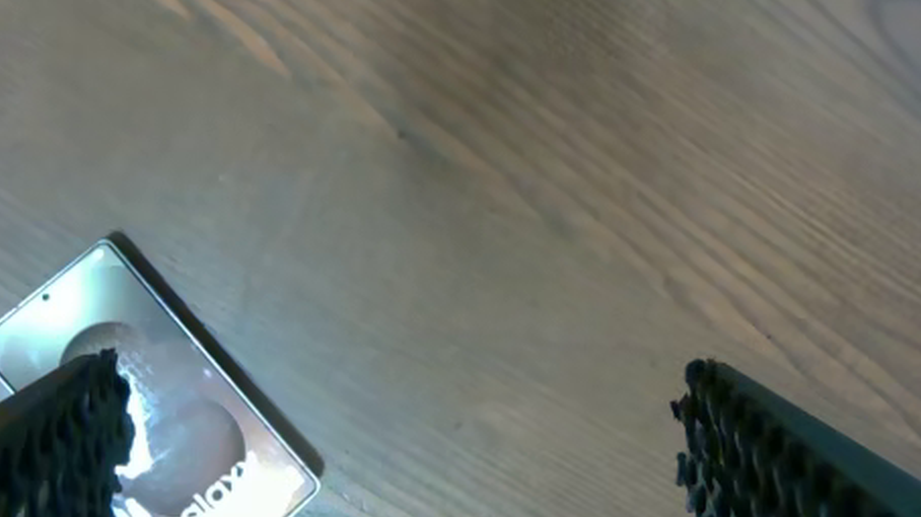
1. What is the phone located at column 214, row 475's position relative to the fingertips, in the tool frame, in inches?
3.9 inches to the left, 8.1 inches down, 5.9 inches forward
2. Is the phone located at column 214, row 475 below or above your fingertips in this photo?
below
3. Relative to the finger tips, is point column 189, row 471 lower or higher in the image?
lower
